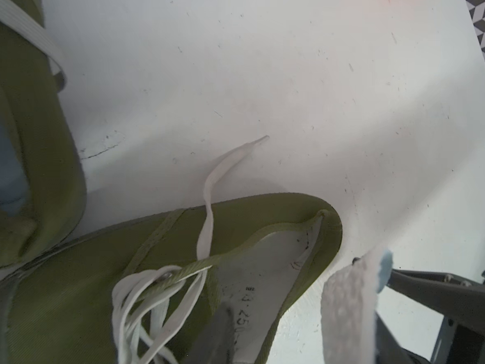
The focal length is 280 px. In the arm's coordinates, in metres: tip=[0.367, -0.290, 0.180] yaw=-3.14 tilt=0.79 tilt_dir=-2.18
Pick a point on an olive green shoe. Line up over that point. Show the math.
Olive green shoe: pixel (67, 294)
Spot straight below the gripper: (189, 246)
Gap right in the picture ≈ -0.068 m
Gap up in the picture ≈ -0.022 m
Picture right, in the arm's axes = (cos(yaw), sin(yaw)) = (cos(-3.14), sin(-3.14)) = (-1.000, -0.002)
Picture up, in the arm's axes = (-sin(yaw), cos(yaw)) = (0.002, -1.000)
Move = gap right × picture right + gap up × picture up = -0.068 × (-1.000, -0.002) + (-0.022) × (0.002, -1.000) = (0.068, 0.022) m
Target = tip + move = (0.367, -0.290) + (0.068, 0.022) = (0.435, -0.268) m
Distance to move = √(0.068² + 0.022²) = 0.071 m
Already lined up (within 0.02 m)? 0.071 ≥ 0.02, so no
